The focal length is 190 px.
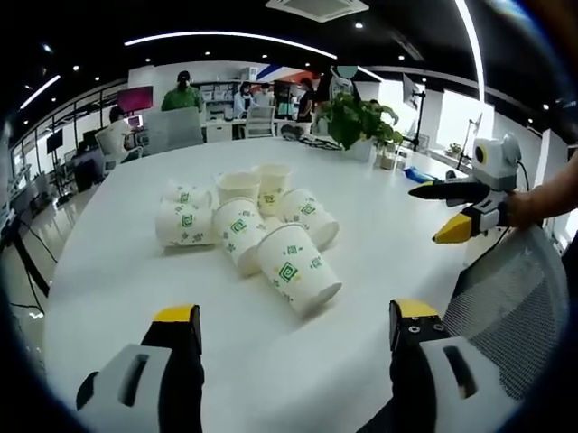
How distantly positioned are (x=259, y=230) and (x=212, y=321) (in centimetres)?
12.1

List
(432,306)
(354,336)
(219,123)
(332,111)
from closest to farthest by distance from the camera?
1. (354,336)
2. (432,306)
3. (332,111)
4. (219,123)

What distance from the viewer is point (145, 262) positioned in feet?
0.721

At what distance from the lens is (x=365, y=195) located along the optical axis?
1.559ft

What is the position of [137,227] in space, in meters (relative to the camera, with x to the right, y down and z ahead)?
(-0.310, 0.024, 0.285)

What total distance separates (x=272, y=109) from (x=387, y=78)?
4602mm

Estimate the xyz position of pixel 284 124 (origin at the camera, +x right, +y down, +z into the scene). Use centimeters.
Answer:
(-16.6, -158.2, 301.7)

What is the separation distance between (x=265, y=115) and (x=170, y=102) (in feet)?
5.186

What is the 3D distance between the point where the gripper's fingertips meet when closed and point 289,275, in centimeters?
5.4

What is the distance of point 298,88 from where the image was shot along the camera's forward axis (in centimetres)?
378.8

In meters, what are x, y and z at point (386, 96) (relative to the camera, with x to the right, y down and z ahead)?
(2.922, -3.755, 4.579)

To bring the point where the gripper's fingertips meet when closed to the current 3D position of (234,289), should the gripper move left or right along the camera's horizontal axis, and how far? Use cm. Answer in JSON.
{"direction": "left", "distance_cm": 6.9}

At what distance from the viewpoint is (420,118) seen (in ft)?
5.460

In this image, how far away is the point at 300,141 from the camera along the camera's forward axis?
1.075 m

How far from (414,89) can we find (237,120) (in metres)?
2.684

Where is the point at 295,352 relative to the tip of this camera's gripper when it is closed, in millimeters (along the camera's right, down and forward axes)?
(5, 83, 27)

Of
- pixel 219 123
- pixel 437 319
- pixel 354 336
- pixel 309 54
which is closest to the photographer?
pixel 437 319

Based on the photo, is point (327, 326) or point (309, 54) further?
point (309, 54)

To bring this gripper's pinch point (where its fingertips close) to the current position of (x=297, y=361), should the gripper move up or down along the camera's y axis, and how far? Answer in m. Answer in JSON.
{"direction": "down", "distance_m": 0.089}

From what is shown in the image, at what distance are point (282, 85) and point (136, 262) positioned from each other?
432.0cm

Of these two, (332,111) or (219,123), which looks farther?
(219,123)

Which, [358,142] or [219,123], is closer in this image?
[358,142]

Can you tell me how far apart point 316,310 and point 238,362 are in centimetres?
10.3

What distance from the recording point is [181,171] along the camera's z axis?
55.1cm

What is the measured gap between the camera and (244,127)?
109.29 inches

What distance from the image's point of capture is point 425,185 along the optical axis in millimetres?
256

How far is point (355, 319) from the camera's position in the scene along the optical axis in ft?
0.606
